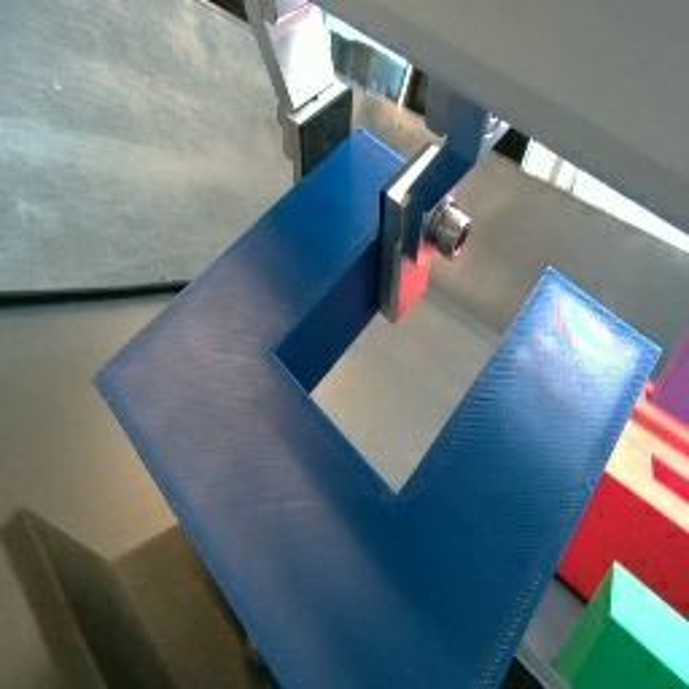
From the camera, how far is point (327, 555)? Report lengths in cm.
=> 8.2 centimetres
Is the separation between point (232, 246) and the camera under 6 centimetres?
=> no
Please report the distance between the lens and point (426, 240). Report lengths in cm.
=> 11.9 centimetres
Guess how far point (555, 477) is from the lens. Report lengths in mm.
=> 87 millimetres
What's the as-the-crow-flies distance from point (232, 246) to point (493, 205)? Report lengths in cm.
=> 47.8 centimetres
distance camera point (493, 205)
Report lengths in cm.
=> 52.6 centimetres
